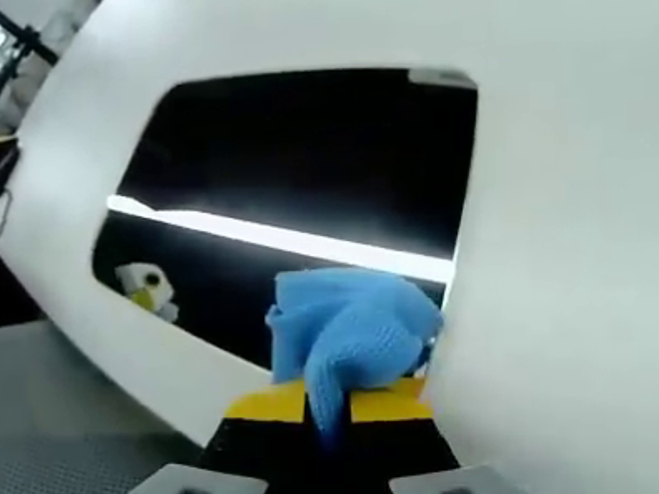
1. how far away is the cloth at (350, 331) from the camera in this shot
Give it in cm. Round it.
Approx. 10 cm
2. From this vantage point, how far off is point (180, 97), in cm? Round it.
Approx. 23 cm
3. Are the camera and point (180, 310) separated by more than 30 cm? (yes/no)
No
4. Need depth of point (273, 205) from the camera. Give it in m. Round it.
Approx. 0.17 m
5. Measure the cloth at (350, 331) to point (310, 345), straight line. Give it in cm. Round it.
Approx. 2 cm
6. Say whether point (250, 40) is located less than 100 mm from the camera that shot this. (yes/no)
No
